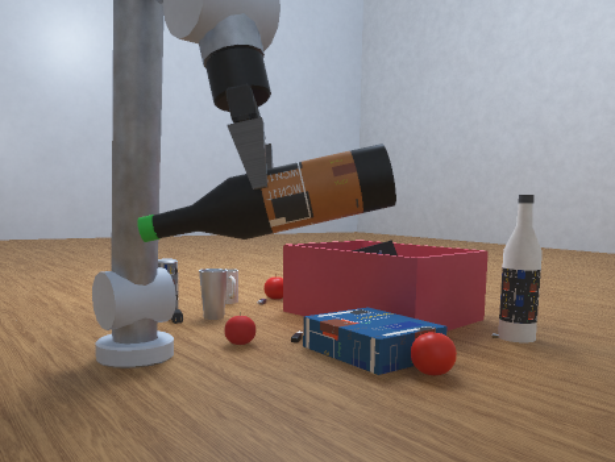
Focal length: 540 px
<question>Tell me if the cup near x=213, y=292 is nearer to the camera than 3 metres. (yes/no)</question>
<answer>yes</answer>
<question>Measure how far the bottle near x=285, y=198 and the cup near x=213, y=292 are from each other. (in meters)</question>
<answer>approx. 0.683 metres</answer>
<question>depth from camera for pixel x=461, y=321
(in meters)</question>
<answer>approx. 1.210 metres</answer>
<question>How far off is pixel x=461, y=321 from the box near x=366, y=337, in meters?</question>
<answer>approx. 0.420 metres</answer>
<question>Need depth of the box near x=366, y=337 from the camera. (in meters)</question>
<answer>approx. 0.879 metres</answer>
<question>need distance pixel x=217, y=61 to pixel x=352, y=331
(in meters)</question>
<answer>approx. 0.483 metres</answer>
